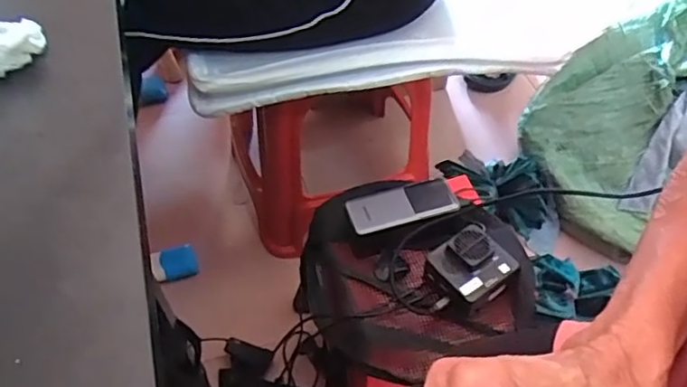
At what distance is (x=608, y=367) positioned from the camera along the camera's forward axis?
23.3 centimetres

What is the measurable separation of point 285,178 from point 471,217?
428 mm

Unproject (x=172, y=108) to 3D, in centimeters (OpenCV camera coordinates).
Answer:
(-39.5, -19.5, 133.4)

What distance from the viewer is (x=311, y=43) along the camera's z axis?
728 mm

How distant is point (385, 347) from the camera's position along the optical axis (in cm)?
62.4

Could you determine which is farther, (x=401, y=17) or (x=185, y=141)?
(x=185, y=141)

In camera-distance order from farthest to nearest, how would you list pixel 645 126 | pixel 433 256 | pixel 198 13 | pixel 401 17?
1. pixel 645 126
2. pixel 198 13
3. pixel 401 17
4. pixel 433 256

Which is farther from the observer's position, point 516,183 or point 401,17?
point 516,183

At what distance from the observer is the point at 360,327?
2.072 feet

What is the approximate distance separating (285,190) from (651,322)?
82.4 centimetres

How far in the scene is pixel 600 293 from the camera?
96.1cm

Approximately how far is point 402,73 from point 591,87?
20.39 inches

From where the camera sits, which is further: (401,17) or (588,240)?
(588,240)

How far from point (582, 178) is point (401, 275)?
0.59 meters

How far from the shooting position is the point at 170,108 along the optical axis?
4.379 feet

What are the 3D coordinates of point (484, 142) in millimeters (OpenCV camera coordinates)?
(367, -133, 1502)

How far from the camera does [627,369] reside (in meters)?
0.23

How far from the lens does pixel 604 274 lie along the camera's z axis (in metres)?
0.98

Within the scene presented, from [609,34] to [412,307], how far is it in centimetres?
77.2

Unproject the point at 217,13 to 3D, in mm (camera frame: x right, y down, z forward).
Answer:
(-184, -264, 847)

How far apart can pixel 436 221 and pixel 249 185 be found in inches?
19.78

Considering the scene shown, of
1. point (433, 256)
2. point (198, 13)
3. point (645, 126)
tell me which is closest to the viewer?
point (433, 256)

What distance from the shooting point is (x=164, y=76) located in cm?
142.2
